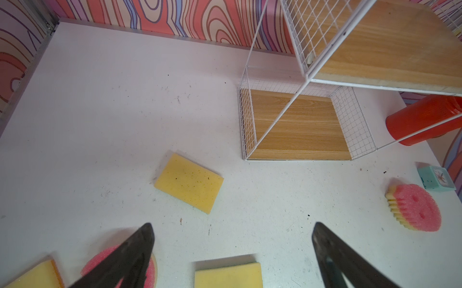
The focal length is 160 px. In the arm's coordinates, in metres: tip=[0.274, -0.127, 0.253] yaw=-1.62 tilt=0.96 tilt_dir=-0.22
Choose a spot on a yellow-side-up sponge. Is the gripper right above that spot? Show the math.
Yellow-side-up sponge: at (228, 275)
Going straight down, the gripper lands at: (201, 229)
Offset right in the picture ≈ 0.048 m
Offset up in the picture ≈ -0.063 m
Picture right, in the arm's axes = (cos(yaw), sin(yaw)) = (cos(-1.62), sin(-1.62)) = (-0.049, -0.999)
Picture up, in the arm's axes = (-sin(yaw), cos(yaw)) = (0.999, -0.049)
Move = offset right × picture right + offset up × picture up = 0.048 × (-0.049, -0.999) + (-0.063) × (0.999, -0.049) = (-0.065, -0.045) m
Target = tip + move = (0.274, -0.127) + (-0.065, -0.045) = (0.209, -0.172) m
Distance to move = √((-0.065)² + (-0.045)²) = 0.079 m
Lined up (within 0.02 m)? 0.079 ≥ 0.02, so no
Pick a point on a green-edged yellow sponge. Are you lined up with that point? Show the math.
Green-edged yellow sponge: at (189, 183)
Going straight down, the gripper lands at: (201, 229)
Offset right in the picture ≈ -0.032 m
Offset up in the picture ≈ 0.075 m
Picture right, in the arm's axes = (cos(yaw), sin(yaw)) = (cos(-1.62), sin(-1.62)) = (-0.049, -0.999)
Picture up, in the arm's axes = (-sin(yaw), cos(yaw)) = (0.999, -0.049)
Move = offset right × picture right + offset up × picture up = -0.032 × (-0.049, -0.999) + 0.075 × (0.999, -0.049) = (0.076, 0.028) m
Target = tip + move = (0.274, -0.127) + (0.076, 0.028) = (0.350, -0.099) m
Distance to move = √(0.076² + 0.028²) = 0.081 m
Lined up (within 0.02 m)? 0.081 ≥ 0.02, so no
